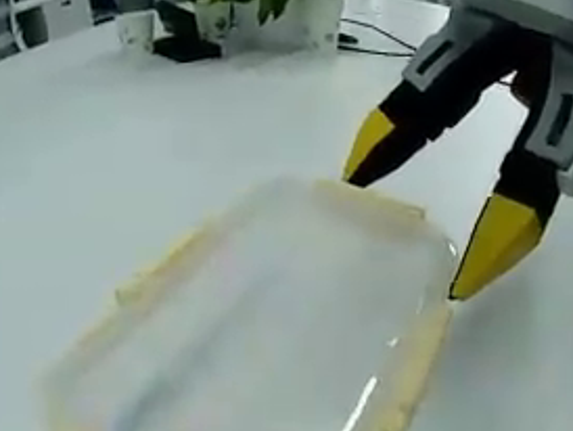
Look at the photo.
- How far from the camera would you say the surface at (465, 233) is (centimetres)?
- around 32.9 centimetres
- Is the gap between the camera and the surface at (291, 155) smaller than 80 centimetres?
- yes
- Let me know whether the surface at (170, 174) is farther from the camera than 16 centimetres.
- yes
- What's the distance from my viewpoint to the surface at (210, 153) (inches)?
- around 16.1 inches
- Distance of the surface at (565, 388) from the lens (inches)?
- around 8.3 inches
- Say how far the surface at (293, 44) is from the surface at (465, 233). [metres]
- around 0.514 metres
